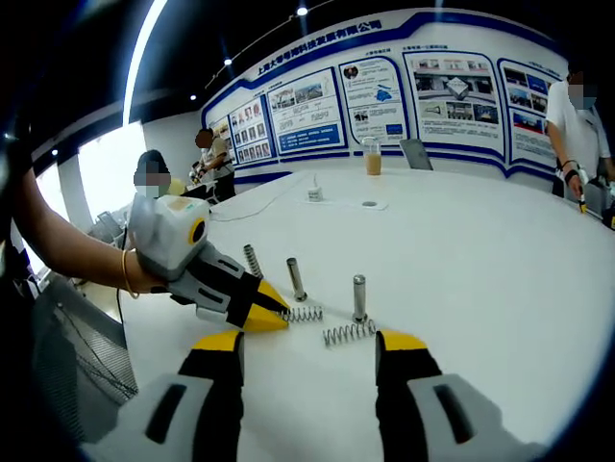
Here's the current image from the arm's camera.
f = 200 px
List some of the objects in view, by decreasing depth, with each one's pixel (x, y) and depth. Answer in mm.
1. gray mesh chair: [415, 152], 1048 mm
2. iced coffee cup: [372, 151], 796 mm
3. metal pin: [300, 295], 242 mm
4. metal pin: [359, 316], 195 mm

